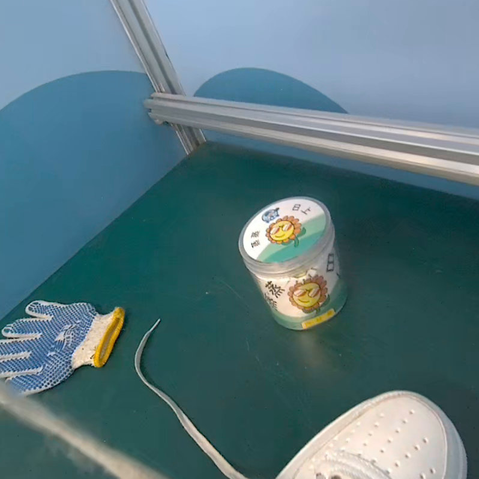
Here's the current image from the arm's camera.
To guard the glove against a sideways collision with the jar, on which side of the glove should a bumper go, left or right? right
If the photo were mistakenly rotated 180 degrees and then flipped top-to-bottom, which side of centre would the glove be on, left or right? right
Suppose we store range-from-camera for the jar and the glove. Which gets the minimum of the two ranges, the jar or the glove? the jar
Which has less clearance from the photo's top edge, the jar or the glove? the jar
